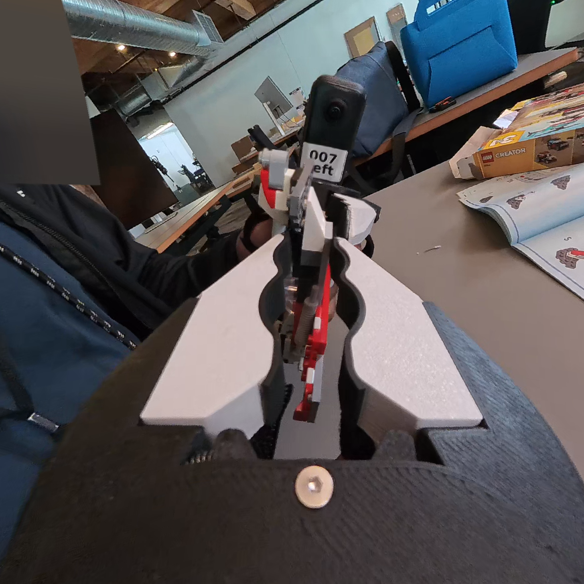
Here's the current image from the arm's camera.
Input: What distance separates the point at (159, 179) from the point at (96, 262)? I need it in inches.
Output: around 87.6 inches
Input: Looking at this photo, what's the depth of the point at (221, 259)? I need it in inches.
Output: around 13.7 inches
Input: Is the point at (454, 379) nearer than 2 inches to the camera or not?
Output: no
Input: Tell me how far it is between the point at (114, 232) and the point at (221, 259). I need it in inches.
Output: around 5.4 inches
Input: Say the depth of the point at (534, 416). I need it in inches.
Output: around 2.5 inches
